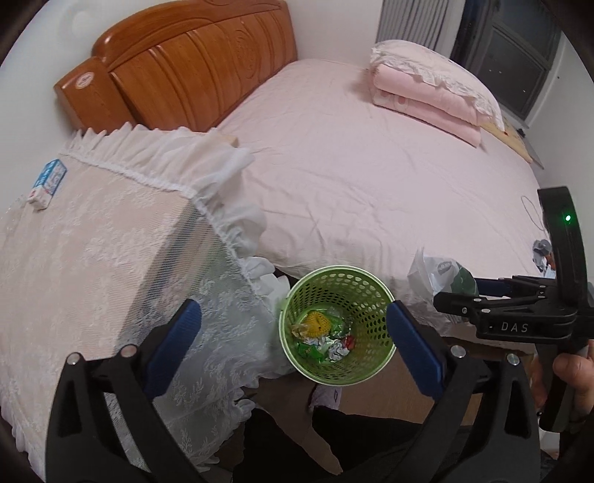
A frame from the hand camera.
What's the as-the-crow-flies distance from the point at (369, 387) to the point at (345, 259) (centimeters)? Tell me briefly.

As the crow flies, the point at (369, 387) to the point at (345, 259) is 67.8 cm.

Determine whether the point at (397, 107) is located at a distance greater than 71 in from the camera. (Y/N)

N

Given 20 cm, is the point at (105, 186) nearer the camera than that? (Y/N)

N

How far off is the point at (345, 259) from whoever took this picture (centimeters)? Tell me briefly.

The point at (345, 259) is at a depth of 56.2 cm.

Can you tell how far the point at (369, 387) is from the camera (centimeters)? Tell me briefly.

The point at (369, 387) appears at a camera distance of 82.0 cm.

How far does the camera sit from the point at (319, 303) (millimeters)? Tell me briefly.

Looking through the camera, the point at (319, 303) is about 698 mm away.

